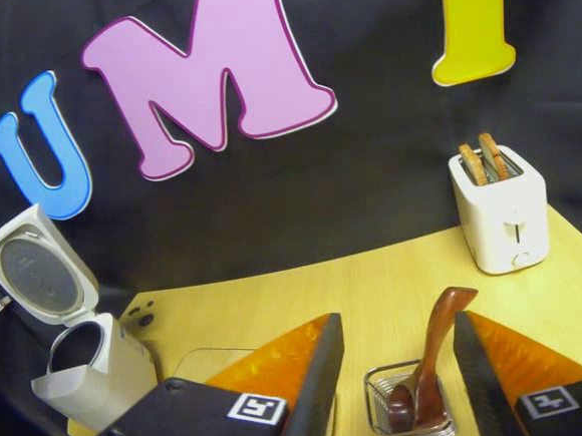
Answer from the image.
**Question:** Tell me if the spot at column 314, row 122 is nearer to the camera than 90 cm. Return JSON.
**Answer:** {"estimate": true}

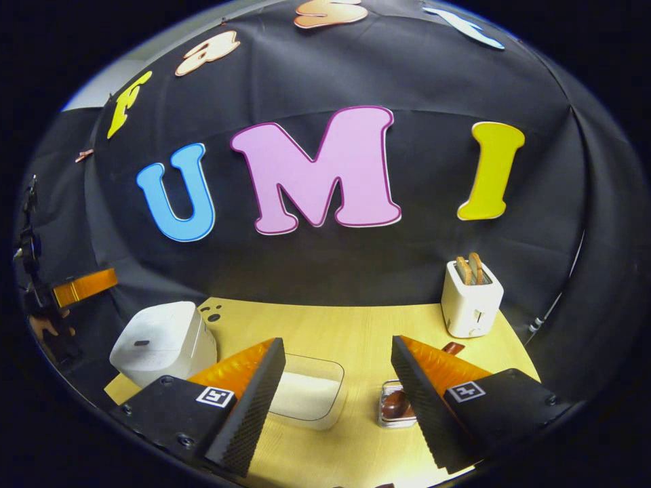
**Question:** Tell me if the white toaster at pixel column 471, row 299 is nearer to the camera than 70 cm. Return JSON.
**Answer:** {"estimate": true}

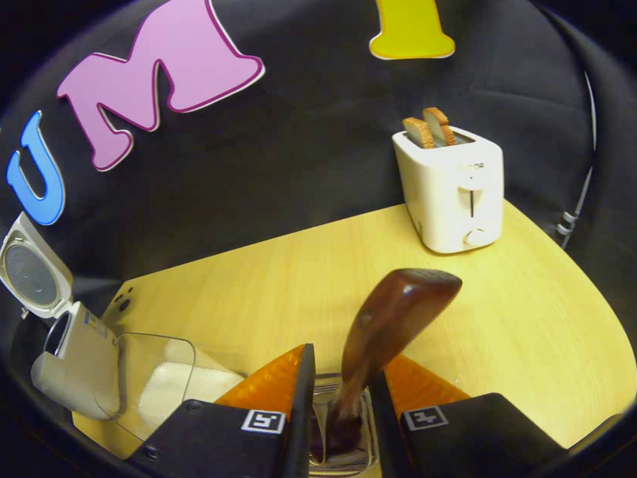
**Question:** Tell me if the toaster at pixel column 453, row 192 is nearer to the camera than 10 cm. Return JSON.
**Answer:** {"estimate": false}

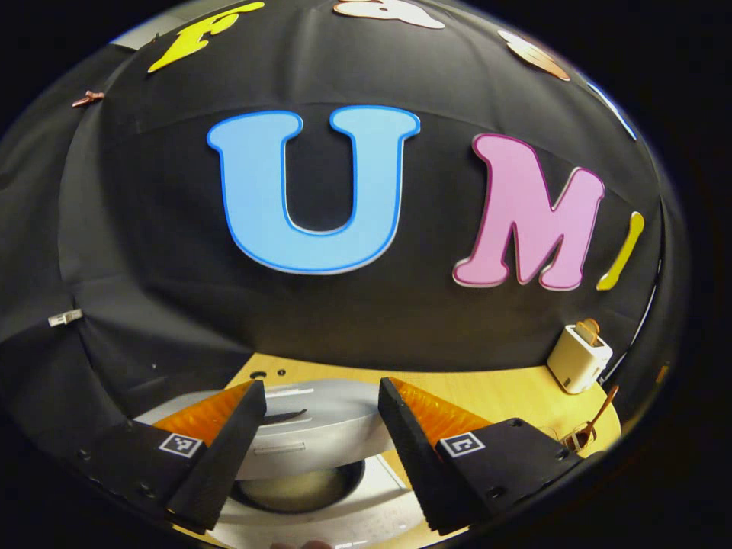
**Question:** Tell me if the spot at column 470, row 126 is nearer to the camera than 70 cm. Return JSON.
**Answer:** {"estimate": true}

